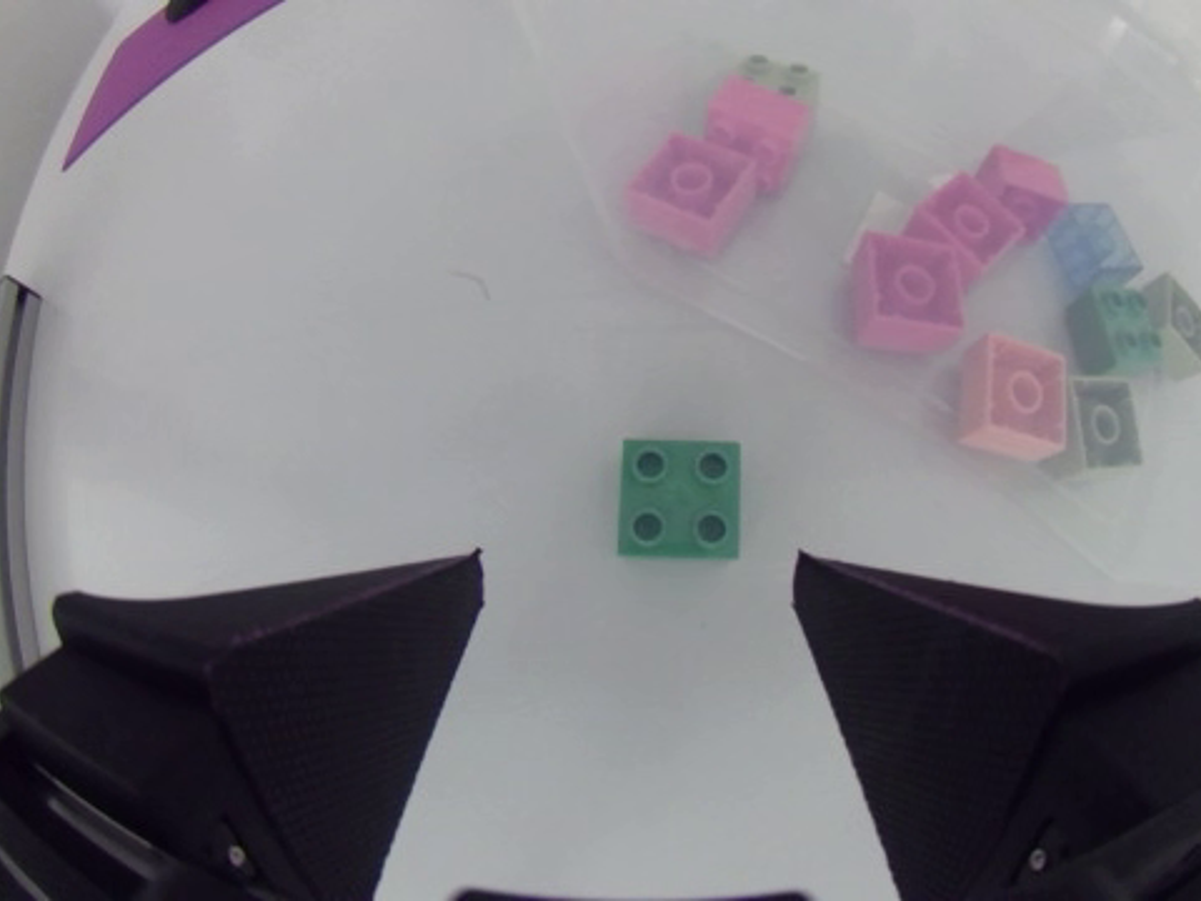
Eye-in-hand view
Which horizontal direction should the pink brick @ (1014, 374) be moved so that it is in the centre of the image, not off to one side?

left

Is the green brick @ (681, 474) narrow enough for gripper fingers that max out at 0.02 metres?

No

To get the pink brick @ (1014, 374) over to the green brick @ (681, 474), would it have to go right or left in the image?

left

